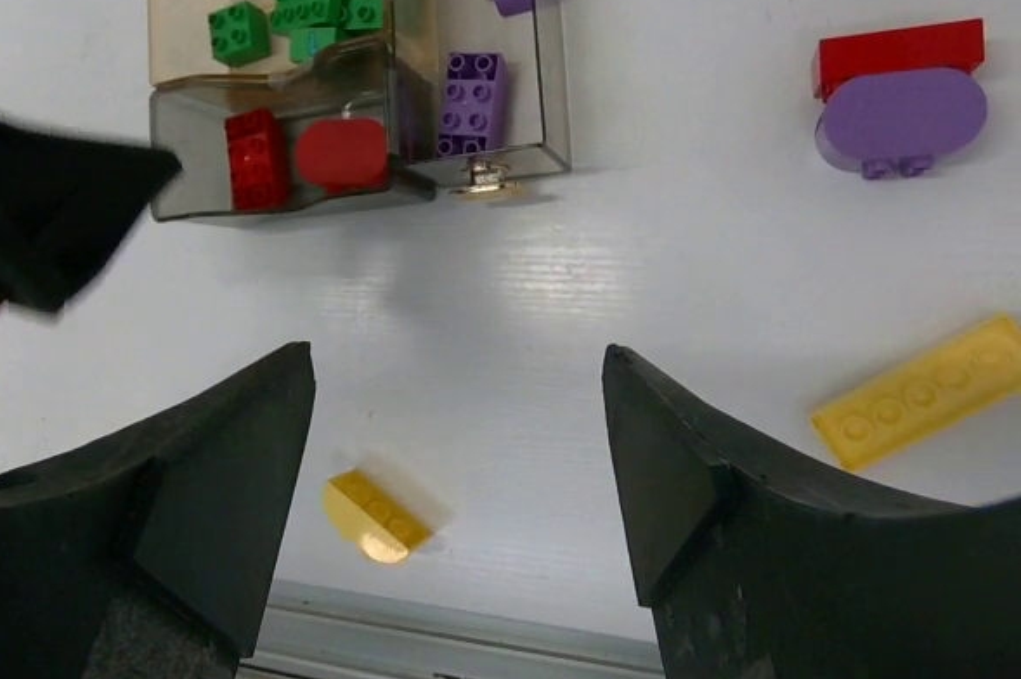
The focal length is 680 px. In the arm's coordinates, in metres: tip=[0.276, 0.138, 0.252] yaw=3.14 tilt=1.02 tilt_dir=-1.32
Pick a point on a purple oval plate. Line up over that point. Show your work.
Purple oval plate: pixel (900, 127)
Spot straight below the gripper: (638, 349)
Gap right in the image ≈ 0.122 m
Gap up in the image ≈ 0.097 m
Image right, in the arm's axes = (cos(yaw), sin(yaw)) = (cos(3.14), sin(3.14)) = (-1.000, 0.002)
Image up, in the arm's axes = (-sin(yaw), cos(yaw)) = (-0.002, -1.000)
Move = gap right × image right + gap up × image up = 0.122 × (-1.000, 0.002) + 0.097 × (-0.002, -1.000) = (-0.122, -0.097) m
Goal = tip + move = (0.276, 0.138) + (-0.122, -0.097) = (0.154, 0.041) m
Distance to move = √((-0.122)² + (-0.097)²) = 0.156 m
Lined up to begin with (within 0.02 m)? 0.156 ≥ 0.02, so no
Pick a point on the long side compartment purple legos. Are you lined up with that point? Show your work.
Long side compartment purple legos: pixel (470, 97)
Spot straight below the gripper: (638, 349)
Gap right in the image ≈ -0.084 m
Gap up in the image ≈ 0.139 m
Image right, in the arm's axes = (cos(yaw), sin(yaw)) = (cos(3.14), sin(3.14)) = (-1.000, 0.002)
Image up, in the arm's axes = (-sin(yaw), cos(yaw)) = (-0.002, -1.000)
Move = gap right × image right + gap up × image up = -0.084 × (-1.000, 0.002) + 0.139 × (-0.002, -1.000) = (0.084, -0.139) m
Goal = tip + move = (0.276, 0.138) + (0.084, -0.139) = (0.360, -0.001) m
Distance to move = √(0.084² + (-0.139)²) = 0.162 m
Lined up (within 0.02 m)? 0.162 ≥ 0.02, so no
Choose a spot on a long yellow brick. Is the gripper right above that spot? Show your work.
Long yellow brick: pixel (921, 392)
Spot straight below the gripper: (638, 349)
Gap right in the image ≈ 0.129 m
Gap up in the image ≈ -0.020 m
Image right, in the arm's axes = (cos(yaw), sin(yaw)) = (cos(3.14), sin(3.14)) = (-1.000, 0.002)
Image up, in the arm's axes = (-sin(yaw), cos(yaw)) = (-0.002, -1.000)
Move = gap right × image right + gap up × image up = 0.129 × (-1.000, 0.002) + (-0.020) × (-0.002, -1.000) = (-0.129, 0.020) m
Goal = tip + move = (0.276, 0.138) + (-0.129, 0.020) = (0.147, 0.158) m
Distance to move = √((-0.129)² + 0.020²) = 0.131 m
Lined up (within 0.02 m)? 0.131 ≥ 0.02, so no
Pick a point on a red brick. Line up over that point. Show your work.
Red brick: pixel (898, 52)
Spot straight below the gripper: (638, 349)
Gap right in the image ≈ 0.123 m
Gap up in the image ≈ 0.131 m
Image right, in the arm's axes = (cos(yaw), sin(yaw)) = (cos(3.14), sin(3.14)) = (-1.000, 0.002)
Image up, in the arm's axes = (-sin(yaw), cos(yaw)) = (-0.002, -1.000)
Move = gap right × image right + gap up × image up = 0.123 × (-1.000, 0.002) + 0.131 × (-0.002, -1.000) = (-0.123, -0.131) m
Goal = tip + move = (0.276, 0.138) + (-0.123, -0.131) = (0.153, 0.007) m
Distance to move = √((-0.123)² + (-0.131)²) = 0.180 m
Lined up to begin with (within 0.02 m)? 0.180 ≥ 0.02, so no
